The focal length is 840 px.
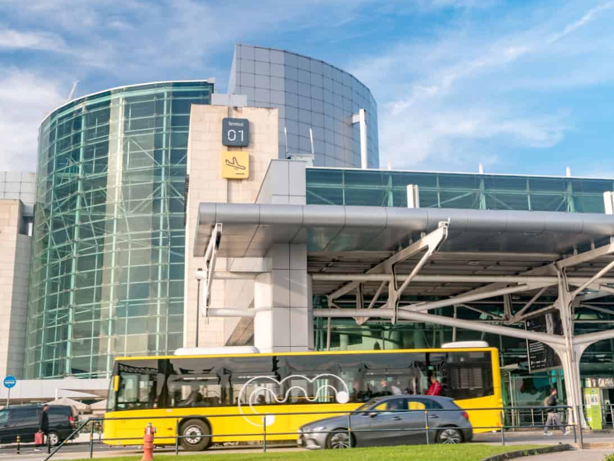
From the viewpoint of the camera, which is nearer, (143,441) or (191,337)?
(143,441)

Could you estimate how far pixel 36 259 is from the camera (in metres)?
74.8

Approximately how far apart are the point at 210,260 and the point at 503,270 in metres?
14.5

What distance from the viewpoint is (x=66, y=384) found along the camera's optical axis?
2363 inches

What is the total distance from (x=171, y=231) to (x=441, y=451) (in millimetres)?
49362

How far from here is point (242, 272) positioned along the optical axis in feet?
101

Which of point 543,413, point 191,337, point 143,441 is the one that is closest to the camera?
point 143,441

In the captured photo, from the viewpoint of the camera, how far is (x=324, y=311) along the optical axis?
111 feet

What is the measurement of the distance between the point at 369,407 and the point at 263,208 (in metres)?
7.81

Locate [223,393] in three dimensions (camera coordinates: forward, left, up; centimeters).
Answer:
(2493, 244, -479)

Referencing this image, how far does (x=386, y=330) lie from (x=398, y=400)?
21.1m

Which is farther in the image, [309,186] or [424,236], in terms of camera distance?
[309,186]

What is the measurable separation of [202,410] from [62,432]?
10.3 metres

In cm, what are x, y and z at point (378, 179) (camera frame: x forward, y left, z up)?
(4156, -356, 256)

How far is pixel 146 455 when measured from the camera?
18517mm

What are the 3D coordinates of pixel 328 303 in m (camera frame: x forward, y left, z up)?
(40.62, -1.04, -3.51)

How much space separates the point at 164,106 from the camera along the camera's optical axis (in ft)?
223

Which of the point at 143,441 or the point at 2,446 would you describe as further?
the point at 2,446

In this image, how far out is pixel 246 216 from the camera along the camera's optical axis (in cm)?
2617

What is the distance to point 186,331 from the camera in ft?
188

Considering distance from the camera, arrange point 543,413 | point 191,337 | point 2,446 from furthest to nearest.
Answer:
1. point 191,337
2. point 543,413
3. point 2,446

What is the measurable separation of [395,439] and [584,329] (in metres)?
27.9

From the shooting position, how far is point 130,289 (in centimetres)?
6422
